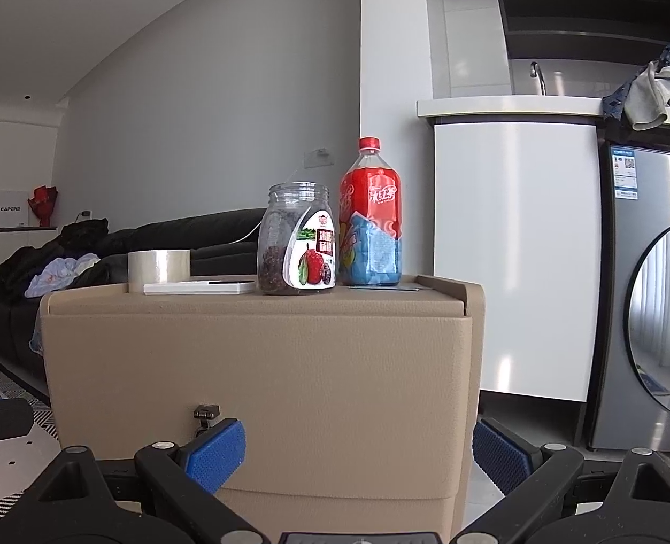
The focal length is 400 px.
- Estimate how far from the lens the red-capped soda bottle @ [371, 220] is. I need it in inches. No need to be exact.
- 21 in
- What's the range from the camera to the surface at [263, 116]? I need it in inches. No need to be exact.
- 82 in
- Need to know how much deeper the surface at [564, 351] is than the surface at [202, 292]. I need it in inches. No need to be exact.
- 19 in
- How far does the surface at [192, 512] sit from the red-capped soda bottle @ [371, 220]? I need it in inches. No need to be exact.
- 19 in
